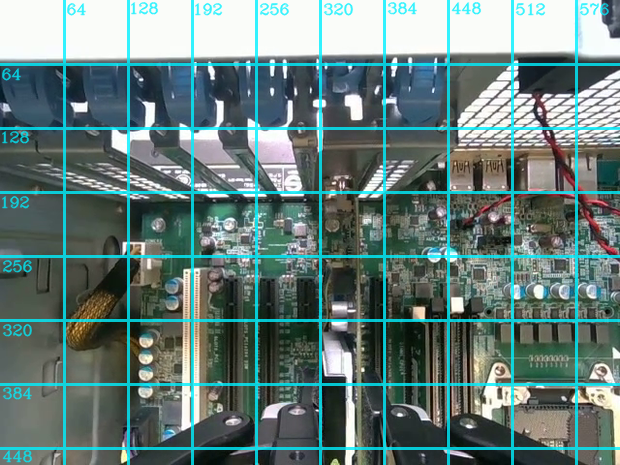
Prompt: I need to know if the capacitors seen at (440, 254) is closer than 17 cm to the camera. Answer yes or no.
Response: no

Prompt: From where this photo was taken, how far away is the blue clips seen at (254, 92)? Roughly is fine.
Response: approximately 10 cm

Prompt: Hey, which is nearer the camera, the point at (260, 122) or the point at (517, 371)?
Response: the point at (260, 122)

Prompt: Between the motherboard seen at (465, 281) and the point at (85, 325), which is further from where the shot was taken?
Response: the motherboard seen at (465, 281)

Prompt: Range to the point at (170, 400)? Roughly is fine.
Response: approximately 21 cm

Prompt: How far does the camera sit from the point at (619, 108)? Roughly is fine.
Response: approximately 13 cm

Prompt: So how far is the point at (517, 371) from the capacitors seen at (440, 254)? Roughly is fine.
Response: approximately 8 cm

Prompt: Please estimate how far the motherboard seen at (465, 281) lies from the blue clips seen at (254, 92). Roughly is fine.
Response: approximately 17 cm

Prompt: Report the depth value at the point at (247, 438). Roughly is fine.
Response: approximately 10 cm

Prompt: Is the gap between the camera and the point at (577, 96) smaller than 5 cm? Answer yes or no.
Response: no

